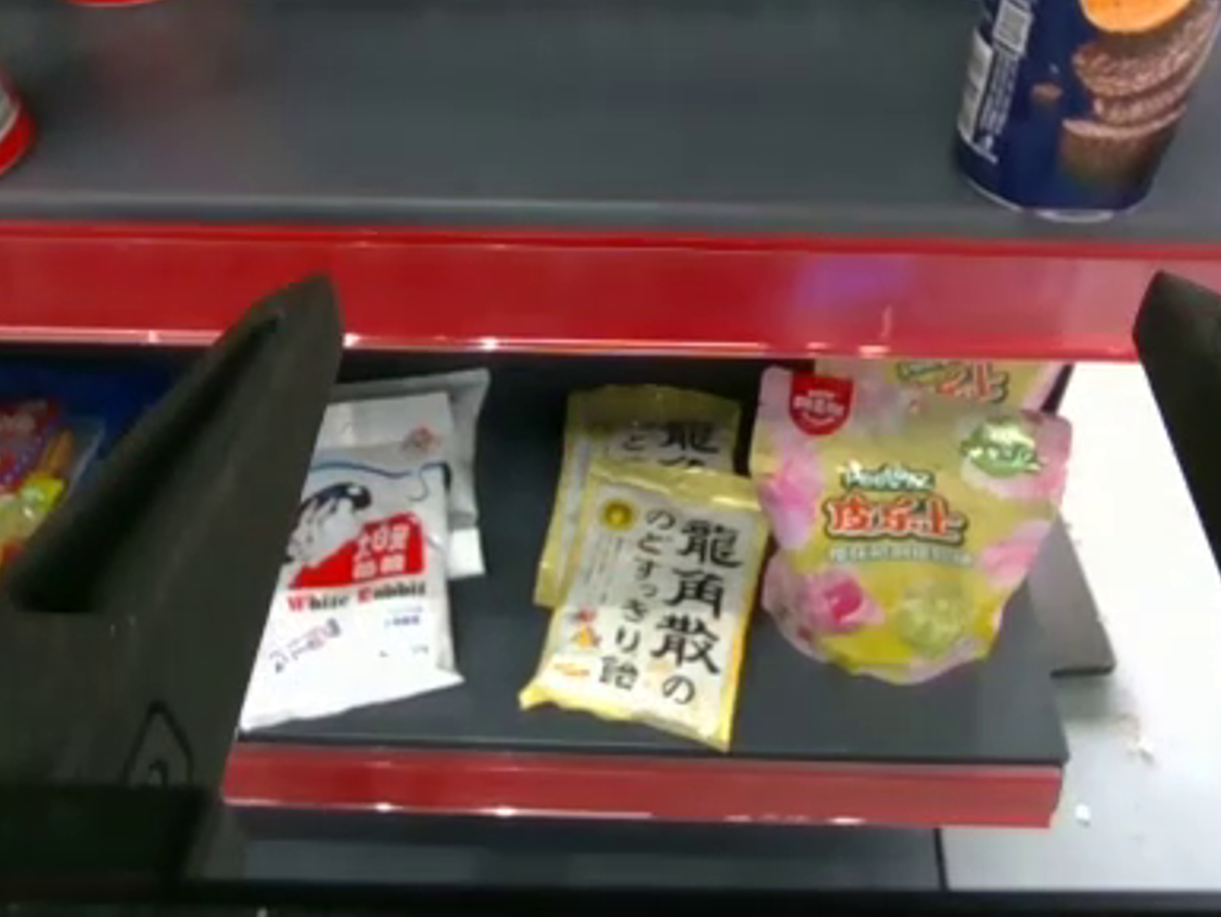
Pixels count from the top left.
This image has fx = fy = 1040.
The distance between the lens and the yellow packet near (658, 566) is 71.4 cm.
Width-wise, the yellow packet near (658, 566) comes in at 12.3 cm.
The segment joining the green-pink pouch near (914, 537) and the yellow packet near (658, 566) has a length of 18.5 cm.
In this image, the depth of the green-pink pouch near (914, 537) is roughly 61.5 cm.
